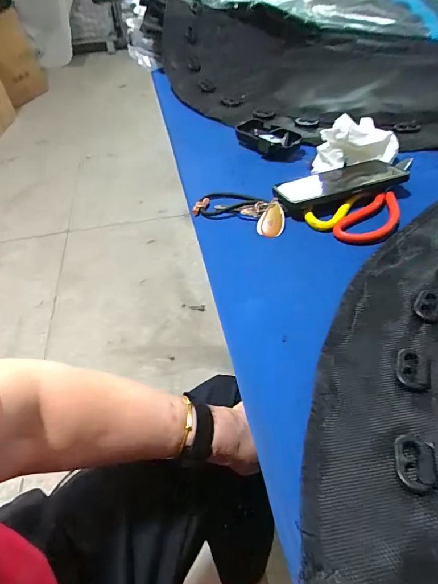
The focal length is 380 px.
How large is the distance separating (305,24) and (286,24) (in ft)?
0.146

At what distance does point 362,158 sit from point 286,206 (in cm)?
15.5

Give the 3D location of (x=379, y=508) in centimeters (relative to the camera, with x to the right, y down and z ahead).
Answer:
(10.8, 14.5, 25.7)

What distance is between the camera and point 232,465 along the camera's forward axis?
16.99 inches

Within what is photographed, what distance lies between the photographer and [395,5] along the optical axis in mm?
1007

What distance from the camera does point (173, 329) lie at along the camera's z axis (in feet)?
4.238

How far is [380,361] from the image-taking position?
1.094 feet

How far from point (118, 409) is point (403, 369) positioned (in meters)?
0.253

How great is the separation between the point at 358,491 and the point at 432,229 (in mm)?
325

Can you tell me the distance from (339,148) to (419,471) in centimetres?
42.7

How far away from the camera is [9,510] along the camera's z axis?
411 mm

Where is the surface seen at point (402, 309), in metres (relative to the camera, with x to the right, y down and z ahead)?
(0.180, 0.018, 0.373)

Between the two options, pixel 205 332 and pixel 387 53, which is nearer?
pixel 387 53

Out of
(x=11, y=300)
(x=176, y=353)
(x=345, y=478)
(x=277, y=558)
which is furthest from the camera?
(x=11, y=300)

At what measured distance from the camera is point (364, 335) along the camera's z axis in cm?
35.3

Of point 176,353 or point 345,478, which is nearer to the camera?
point 345,478

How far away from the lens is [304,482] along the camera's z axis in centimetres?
26.8

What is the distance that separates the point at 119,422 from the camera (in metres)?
0.342

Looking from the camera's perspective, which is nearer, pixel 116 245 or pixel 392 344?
pixel 392 344

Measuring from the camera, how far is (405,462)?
27.5cm

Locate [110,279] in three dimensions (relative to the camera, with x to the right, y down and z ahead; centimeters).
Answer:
(-42.5, -4.8, 148.8)

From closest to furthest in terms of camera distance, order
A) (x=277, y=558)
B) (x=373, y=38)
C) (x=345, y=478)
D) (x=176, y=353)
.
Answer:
1. (x=345, y=478)
2. (x=277, y=558)
3. (x=373, y=38)
4. (x=176, y=353)

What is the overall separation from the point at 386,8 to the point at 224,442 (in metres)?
1.189
